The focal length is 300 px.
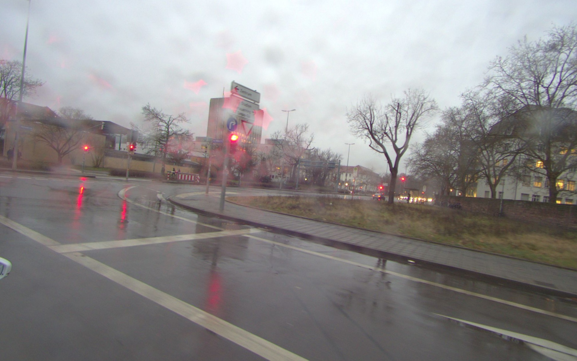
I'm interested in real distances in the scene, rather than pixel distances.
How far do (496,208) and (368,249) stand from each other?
38669 millimetres

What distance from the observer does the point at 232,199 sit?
17170mm

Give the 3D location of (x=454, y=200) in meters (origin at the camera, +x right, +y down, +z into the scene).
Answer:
(29.63, 2.06, 53.26)

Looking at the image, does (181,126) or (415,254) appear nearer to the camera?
(415,254)

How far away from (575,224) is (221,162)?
3219cm

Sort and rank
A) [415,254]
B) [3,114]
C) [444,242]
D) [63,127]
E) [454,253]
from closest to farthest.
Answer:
[415,254]
[454,253]
[444,242]
[3,114]
[63,127]

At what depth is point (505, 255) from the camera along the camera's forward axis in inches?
361

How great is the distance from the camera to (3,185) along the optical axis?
12108 mm

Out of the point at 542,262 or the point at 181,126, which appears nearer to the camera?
the point at 542,262

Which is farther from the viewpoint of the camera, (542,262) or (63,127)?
(63,127)

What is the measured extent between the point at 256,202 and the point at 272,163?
4.01 meters

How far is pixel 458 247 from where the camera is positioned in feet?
31.9

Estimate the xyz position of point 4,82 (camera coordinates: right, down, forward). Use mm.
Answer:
(-11356, -4063, 11797)

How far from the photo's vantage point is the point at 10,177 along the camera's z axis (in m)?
12.2

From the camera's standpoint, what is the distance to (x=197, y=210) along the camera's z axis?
12274mm

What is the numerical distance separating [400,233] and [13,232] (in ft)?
50.6

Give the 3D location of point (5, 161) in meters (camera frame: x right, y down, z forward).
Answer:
(-11.62, -1.04, 12.12)

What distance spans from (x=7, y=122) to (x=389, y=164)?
25.6 meters

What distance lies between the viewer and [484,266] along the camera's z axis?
7562 mm

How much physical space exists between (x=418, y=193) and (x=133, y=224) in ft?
168

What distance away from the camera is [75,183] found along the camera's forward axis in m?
16.6

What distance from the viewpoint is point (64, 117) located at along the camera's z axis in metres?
40.0

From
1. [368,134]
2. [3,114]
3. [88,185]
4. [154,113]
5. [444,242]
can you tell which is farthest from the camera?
[154,113]
